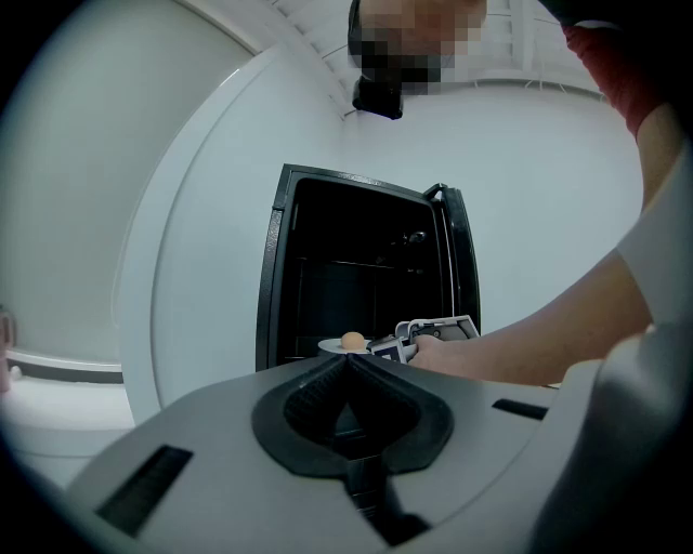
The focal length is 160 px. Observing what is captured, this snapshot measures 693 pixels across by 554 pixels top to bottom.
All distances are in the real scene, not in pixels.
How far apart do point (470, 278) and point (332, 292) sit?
0.440m

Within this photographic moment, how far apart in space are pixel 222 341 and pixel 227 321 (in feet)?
0.231

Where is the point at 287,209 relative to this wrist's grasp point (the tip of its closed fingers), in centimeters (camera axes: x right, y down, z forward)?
(-12.1, -17.7, 17.5)

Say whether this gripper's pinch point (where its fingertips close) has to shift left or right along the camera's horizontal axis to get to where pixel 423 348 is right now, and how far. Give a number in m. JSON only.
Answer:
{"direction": "right", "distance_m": 0.085}

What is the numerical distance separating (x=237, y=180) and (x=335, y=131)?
88.9 cm

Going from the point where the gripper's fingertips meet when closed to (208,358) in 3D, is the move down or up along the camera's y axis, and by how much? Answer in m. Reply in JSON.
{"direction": "down", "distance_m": 0.224}

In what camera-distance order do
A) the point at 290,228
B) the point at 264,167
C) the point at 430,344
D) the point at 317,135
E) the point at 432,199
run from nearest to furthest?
1. the point at 430,344
2. the point at 290,228
3. the point at 432,199
4. the point at 264,167
5. the point at 317,135

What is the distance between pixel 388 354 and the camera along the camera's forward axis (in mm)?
179

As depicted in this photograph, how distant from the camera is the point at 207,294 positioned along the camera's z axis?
0.441m

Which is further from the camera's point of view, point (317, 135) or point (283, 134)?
point (317, 135)

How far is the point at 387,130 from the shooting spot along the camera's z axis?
3.593 ft

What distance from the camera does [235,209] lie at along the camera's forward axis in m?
0.516

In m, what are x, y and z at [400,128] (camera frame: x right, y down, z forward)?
(0.429, -1.208, 1.041)

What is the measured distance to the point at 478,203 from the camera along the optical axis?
2.231ft

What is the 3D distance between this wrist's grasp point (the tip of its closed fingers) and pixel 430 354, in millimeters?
113

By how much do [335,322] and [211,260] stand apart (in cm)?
48.7

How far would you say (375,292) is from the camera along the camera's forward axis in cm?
63.0

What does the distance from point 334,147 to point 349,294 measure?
1026 mm

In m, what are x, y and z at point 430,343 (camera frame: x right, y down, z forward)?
(0.101, 0.084, 0.180)

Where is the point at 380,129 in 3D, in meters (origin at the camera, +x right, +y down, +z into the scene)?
(0.285, -1.273, 1.132)

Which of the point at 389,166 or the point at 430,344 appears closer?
the point at 430,344

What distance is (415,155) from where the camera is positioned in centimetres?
91.4

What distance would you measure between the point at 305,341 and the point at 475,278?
53.5 cm

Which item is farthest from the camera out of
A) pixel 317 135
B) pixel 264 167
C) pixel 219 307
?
pixel 317 135

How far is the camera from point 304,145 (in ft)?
2.488

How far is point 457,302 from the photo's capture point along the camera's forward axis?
28.5 cm

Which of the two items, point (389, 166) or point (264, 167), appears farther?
point (389, 166)
